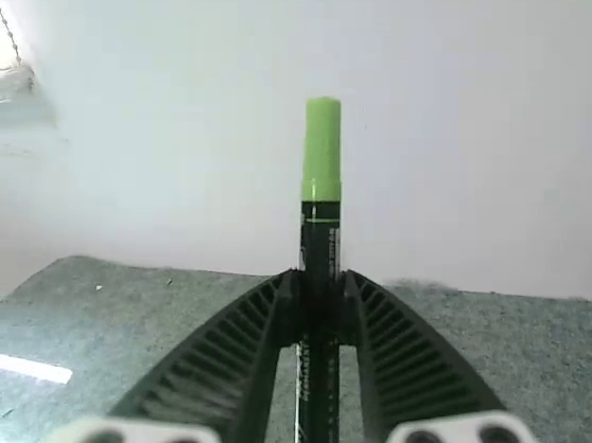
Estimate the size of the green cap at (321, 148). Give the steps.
Physical size ≈ 2.9 cm
Edges: (321, 98), (321, 200)
Apparent size = 200 - 98 = 102 px
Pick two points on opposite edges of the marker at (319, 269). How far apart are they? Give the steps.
Physical size ≈ 1.1 cm
Edges: (299, 269), (339, 270)
Apparent size = sqrt((339 - 299)^2 + (270 - 269)^2) = 40 px
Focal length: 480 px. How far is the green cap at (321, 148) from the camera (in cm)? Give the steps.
Distance from the camera = focal length * physical size / apparent size = 480 * 2.9 / 102 = 13.6 cm
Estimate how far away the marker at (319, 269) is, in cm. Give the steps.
Distance from the camera = focal length * physical size / apparent size = 480 * 1.1 / 40 = 13.2 cm
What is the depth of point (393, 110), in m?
0.41
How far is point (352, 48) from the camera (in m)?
0.39
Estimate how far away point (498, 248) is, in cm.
45.1
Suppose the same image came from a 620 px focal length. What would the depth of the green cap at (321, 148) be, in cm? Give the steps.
Distance from the camera = focal length * physical size / apparent size = 620 * 2.9 / 102 = 17.6 cm
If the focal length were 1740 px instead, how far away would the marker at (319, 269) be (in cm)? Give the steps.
Distance from the camera = focal length * physical size / apparent size = 1740 * 1.1 / 40 = 47.9 cm
